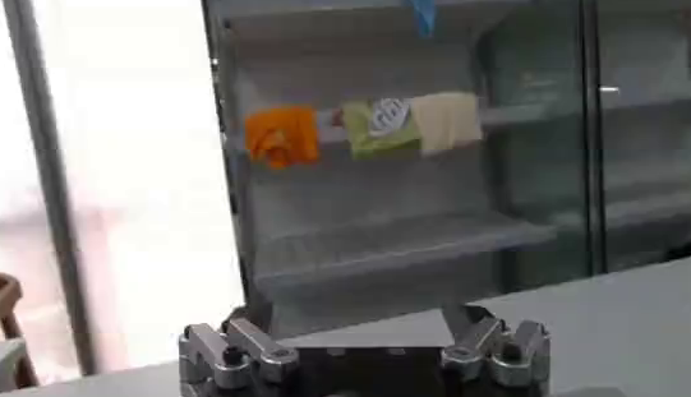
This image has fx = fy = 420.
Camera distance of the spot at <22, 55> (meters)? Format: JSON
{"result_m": 1.459}
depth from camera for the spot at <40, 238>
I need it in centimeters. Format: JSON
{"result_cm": 154.9}
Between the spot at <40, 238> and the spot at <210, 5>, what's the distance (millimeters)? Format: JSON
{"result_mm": 1203}
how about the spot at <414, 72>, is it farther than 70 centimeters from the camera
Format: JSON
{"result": true}
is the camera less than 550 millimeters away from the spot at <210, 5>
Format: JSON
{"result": false}
